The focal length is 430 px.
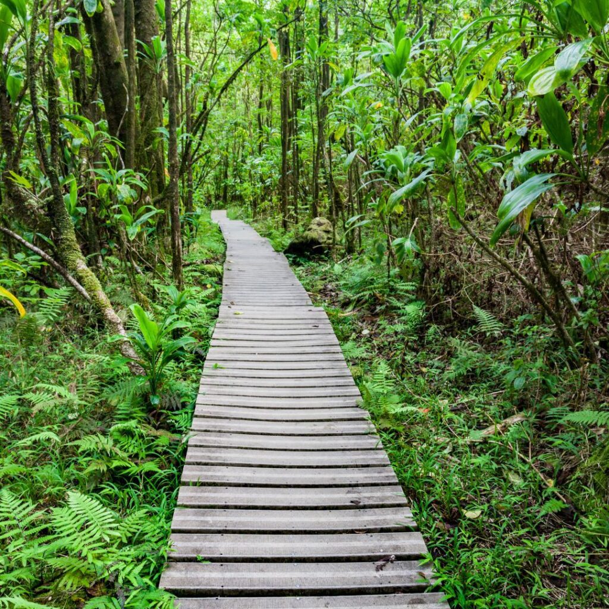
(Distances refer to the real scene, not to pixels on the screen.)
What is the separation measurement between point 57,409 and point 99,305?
0.95m

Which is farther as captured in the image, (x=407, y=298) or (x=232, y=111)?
(x=232, y=111)

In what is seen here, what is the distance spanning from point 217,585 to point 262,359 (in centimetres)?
242

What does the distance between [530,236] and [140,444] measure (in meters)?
3.36

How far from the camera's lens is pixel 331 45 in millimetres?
7582

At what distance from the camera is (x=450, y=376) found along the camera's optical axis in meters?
3.74

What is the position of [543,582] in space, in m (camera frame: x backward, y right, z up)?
(-2.03, 1.11, -1.30)

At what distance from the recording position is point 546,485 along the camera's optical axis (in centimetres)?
257

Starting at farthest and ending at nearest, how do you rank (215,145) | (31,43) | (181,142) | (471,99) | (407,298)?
(215,145), (181,142), (407,298), (31,43), (471,99)

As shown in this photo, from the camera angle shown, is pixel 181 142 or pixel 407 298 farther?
pixel 181 142

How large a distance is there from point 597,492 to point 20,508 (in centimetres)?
297

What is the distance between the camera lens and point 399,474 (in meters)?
2.78

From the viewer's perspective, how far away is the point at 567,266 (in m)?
3.50

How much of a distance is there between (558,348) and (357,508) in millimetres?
2188

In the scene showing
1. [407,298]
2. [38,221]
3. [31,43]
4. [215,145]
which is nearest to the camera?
[31,43]

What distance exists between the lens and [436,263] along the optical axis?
4.98 metres

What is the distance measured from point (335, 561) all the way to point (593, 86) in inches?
130

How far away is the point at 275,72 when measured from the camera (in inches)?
391

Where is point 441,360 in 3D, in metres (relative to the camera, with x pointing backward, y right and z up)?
(-4.21, 1.33, -0.54)

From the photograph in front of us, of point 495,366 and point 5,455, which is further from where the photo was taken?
point 495,366

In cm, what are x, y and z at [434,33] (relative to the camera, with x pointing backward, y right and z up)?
(-739, 221, 461)

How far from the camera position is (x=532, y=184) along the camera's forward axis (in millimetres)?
1708

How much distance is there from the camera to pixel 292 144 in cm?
1122
